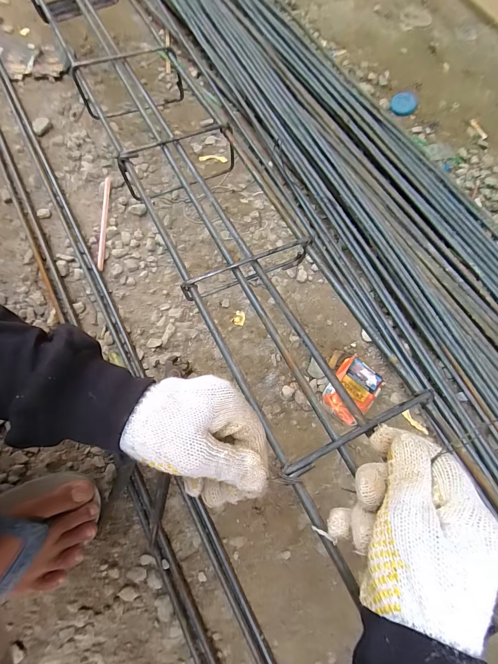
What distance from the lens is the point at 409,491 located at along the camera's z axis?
0.186 m

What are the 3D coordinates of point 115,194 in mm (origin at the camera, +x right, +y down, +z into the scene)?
(-240, -246, 555)

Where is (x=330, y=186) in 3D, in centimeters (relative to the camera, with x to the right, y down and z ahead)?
(14.4, -25.5, 54.5)

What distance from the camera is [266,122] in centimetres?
60.9

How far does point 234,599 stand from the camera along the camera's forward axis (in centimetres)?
35.1

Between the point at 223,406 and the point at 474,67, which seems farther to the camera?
the point at 474,67

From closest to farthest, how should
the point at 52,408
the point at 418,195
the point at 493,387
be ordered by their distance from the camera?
the point at 52,408, the point at 493,387, the point at 418,195

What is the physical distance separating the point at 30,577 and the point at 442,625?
384 mm

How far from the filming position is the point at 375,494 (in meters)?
0.198

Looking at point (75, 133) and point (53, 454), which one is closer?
point (53, 454)

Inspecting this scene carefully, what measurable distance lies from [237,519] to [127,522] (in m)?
0.132

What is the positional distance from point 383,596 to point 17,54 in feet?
3.646

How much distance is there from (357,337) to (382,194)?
0.271 m

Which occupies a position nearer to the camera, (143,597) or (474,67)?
(143,597)

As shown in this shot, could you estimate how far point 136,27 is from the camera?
79.2 cm

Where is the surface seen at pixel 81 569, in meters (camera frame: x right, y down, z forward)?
(-0.192, 0.272, 0.355)

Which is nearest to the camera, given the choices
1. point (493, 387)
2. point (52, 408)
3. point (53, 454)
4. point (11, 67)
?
point (52, 408)

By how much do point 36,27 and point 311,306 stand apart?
0.940 meters

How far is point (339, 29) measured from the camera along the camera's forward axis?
2.373 ft

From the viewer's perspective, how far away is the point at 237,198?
1.819 ft

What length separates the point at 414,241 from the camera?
52.1 cm

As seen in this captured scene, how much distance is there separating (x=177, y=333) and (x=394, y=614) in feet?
1.253

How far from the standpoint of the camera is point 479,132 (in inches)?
24.34
